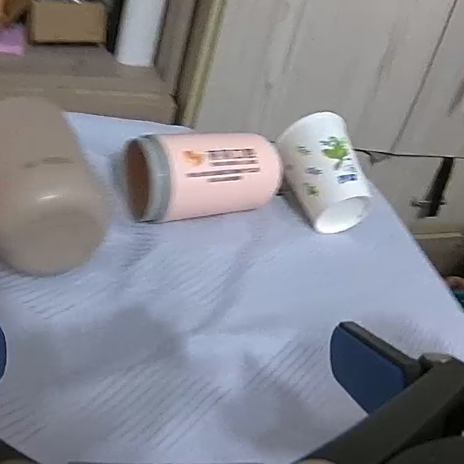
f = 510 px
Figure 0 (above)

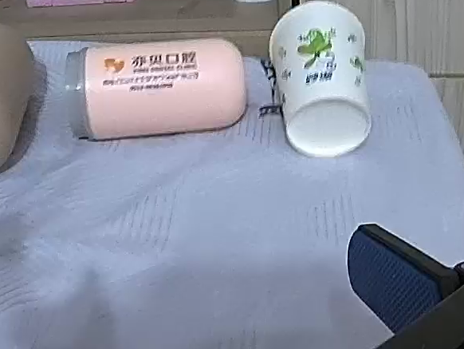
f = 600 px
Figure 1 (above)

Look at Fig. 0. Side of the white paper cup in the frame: right.
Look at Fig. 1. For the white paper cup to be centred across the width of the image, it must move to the left.
